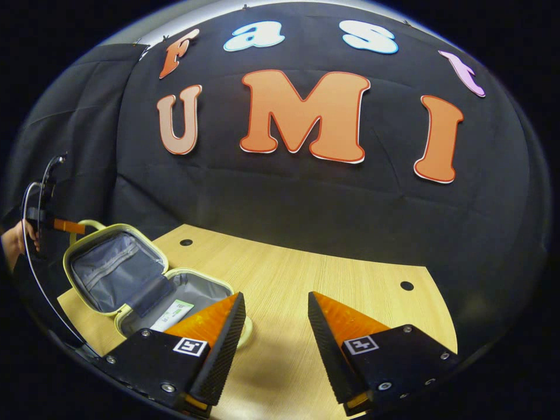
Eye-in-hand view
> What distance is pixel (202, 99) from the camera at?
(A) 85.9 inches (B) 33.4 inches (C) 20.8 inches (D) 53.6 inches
C
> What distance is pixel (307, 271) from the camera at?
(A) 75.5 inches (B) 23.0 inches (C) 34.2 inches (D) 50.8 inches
B
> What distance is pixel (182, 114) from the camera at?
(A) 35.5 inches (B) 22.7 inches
B
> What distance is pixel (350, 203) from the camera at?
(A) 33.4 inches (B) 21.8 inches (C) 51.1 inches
B
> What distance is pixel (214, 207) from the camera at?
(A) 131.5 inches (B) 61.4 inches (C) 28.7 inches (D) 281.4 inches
C
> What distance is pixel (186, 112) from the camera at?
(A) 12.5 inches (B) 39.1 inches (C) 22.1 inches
C
